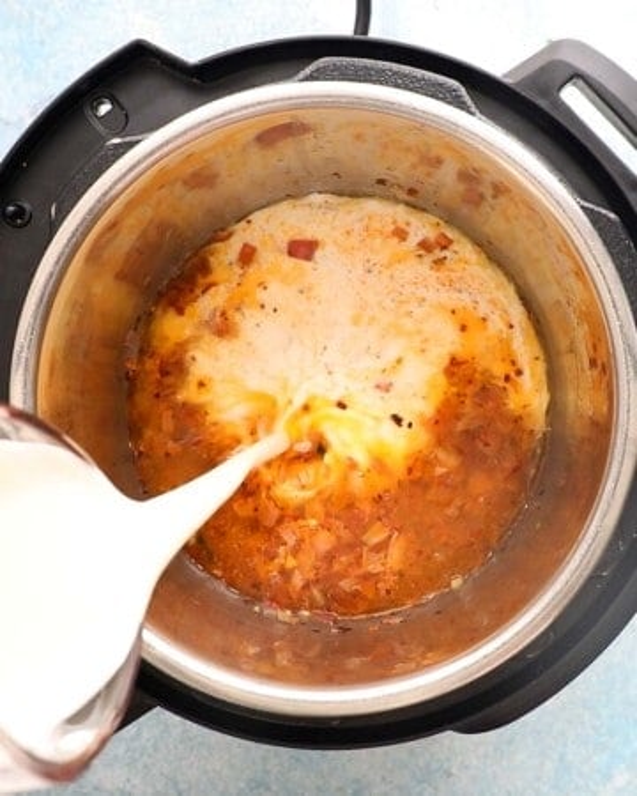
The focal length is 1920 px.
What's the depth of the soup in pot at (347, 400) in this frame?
Along the camera's viewing axis, the soup in pot at (347, 400) is 97.0 cm out.
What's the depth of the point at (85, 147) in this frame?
Along the camera's viewing axis, the point at (85, 147) is 87.8 cm out.
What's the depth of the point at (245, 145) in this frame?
Along the camera's viewing axis, the point at (245, 145) is 90.8 cm out.
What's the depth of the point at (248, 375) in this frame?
Along the camera's viewing axis, the point at (248, 375) is 97.3 cm out.
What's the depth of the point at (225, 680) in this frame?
Along the camera's viewing axis, the point at (225, 680) is 88.8 cm out.
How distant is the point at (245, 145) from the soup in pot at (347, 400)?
The actual distance between the soup in pot at (347, 400) and the point at (245, 145) is close to 14.4 cm.
